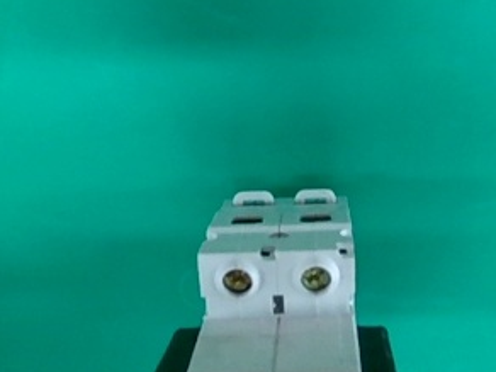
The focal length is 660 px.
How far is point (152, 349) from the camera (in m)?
0.217
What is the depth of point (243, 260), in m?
0.148
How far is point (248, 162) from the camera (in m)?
0.199
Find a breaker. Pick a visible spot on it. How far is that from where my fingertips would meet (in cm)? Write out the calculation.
Where the fingertips would meet: pixel (280, 362), depth ≈ 16.4 cm
Breaker: pixel (276, 359), depth ≈ 13.7 cm
Ahead = object depth - fingertip depth = 13.7 - 16.4 = -2.7 cm
Right of the fingertips ≈ 0.1 cm
Down from the fingertips ≈ -1.0 cm
Total distance = √(ahead² + right² + down²) = √((-2.7)² + 0.1² + (-1.0)²) = 2.9 cm
